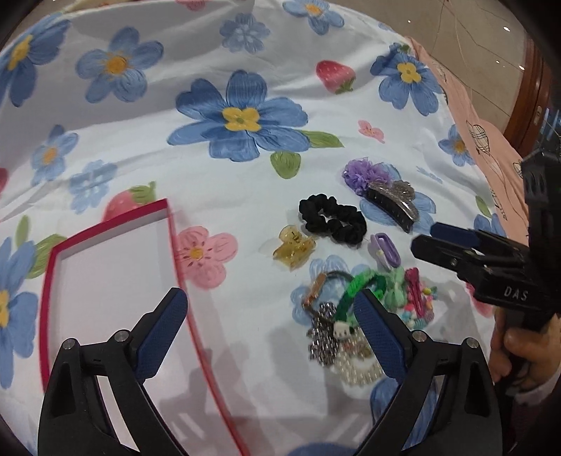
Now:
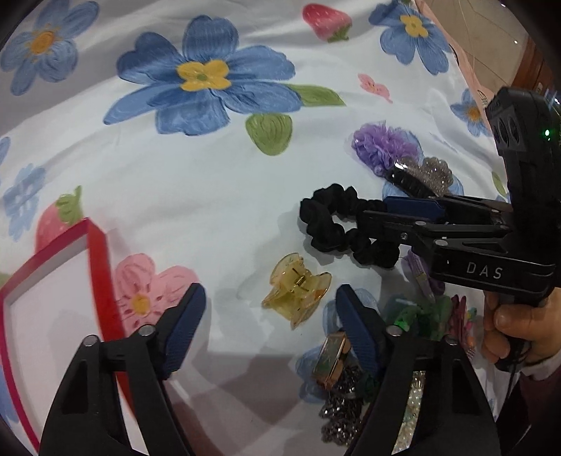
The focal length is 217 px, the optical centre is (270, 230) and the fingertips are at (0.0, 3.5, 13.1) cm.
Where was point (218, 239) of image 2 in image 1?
[250, 220]
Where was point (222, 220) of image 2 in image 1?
[252, 211]
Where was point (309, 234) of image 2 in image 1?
[304, 220]
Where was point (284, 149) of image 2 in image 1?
[294, 175]
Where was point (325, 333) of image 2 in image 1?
[311, 278]
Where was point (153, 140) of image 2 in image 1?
[208, 161]
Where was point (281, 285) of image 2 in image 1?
[285, 241]
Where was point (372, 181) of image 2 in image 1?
[353, 197]
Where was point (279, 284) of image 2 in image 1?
[283, 240]
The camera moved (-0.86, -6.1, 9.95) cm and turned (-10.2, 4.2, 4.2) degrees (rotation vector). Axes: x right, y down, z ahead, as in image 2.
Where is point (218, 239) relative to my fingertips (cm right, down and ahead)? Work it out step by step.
Same point in image 1: (250, 220)
Lens distortion: small
Corrected for the turn = (250, 220) rotated by (10.2, -4.2, -4.2) degrees = (231, 182)
Parallax in y = 182 - 239 = -57 px
Pixels from centre = 182 - 230 = -48 px
Depth = (focal length * move down - pixels from centre * move ahead) / parallax = (217 * (-6.1) - (-48) * 9.95) / (-57) = (-1323.7 - (-477.6)) / (-57) = -846.1 / (-57) = 14.8 cm
Right of the camera = (x - centre x) * depth / focal length = (218 - 270) * 14.8 / 217 = -3.5 cm
Down from the camera = (y - centre y) * depth / focal length = (239 - 230) * 14.8 / 217 = 0.6 cm
From the fingertips = (right, down, depth) - fingertips = (-3.5, 0.6, 14.8) - (0.0, 3.5, 13.1) = (-3.5, -2.9, 1.7) cm
Between the fingers? no
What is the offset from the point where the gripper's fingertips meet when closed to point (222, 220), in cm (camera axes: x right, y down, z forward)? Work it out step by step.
Same point in image 1: (252, 211)
Lens distortion: small
Corrected for the turn = (252, 211) rotated by (10.2, -4.2, -4.2) degrees = (232, 173)
Parallax in y = 173 - 220 = -47 px
Pixels from centre = 173 - 230 = -57 px
Depth = (focal length * move down - pixels from centre * move ahead) / parallax = (217 * (-6.1) - (-57) * 9.95) / (-47) = (-1323.7 - (-567.15)) / (-47) = -756.55 / (-47) = 16.1 cm
Right of the camera = (x - centre x) * depth / focal length = (222 - 270) * 16.1 / 217 = -3.6 cm
Down from the camera = (y - centre y) * depth / focal length = (220 - 230) * 16.1 / 217 = -0.7 cm
From the fingertips = (right, down, depth) - fingertips = (-3.6, -0.7, 16.1) - (0.0, 3.5, 13.1) = (-3.6, -4.2, 3.0) cm
Between the fingers? no
